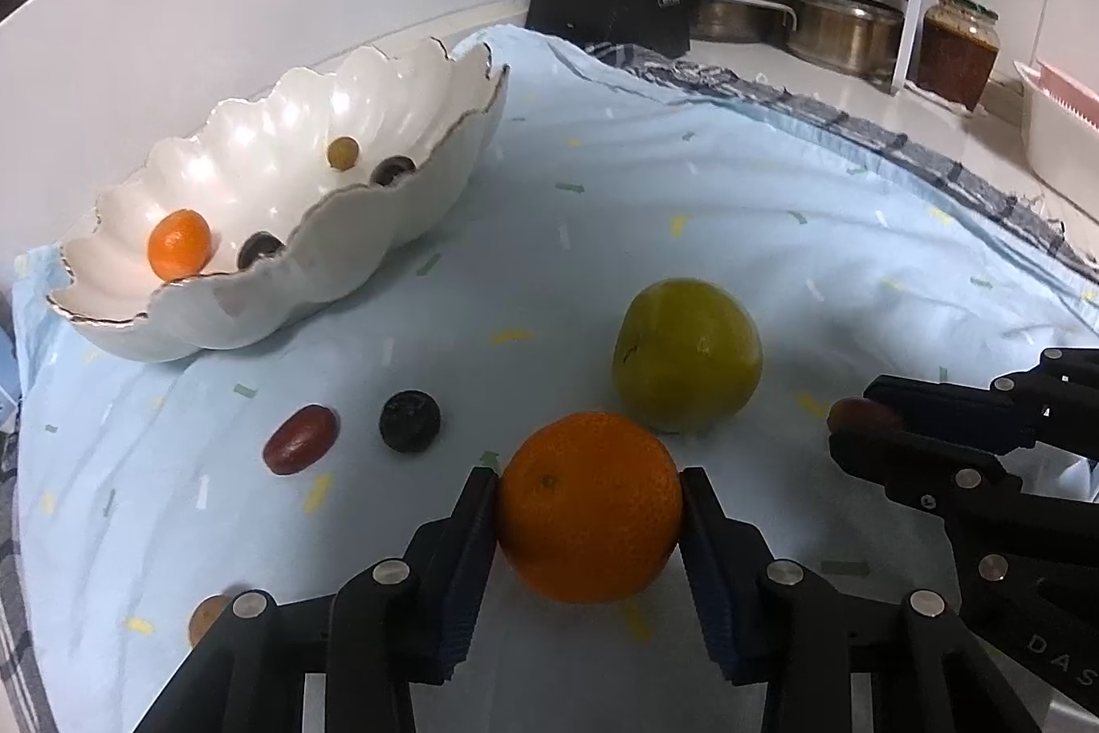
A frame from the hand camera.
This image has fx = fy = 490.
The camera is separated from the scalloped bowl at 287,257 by 140 millimetres.
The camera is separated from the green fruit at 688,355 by 136 millimetres.
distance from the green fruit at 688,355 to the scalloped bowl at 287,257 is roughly 132 millimetres
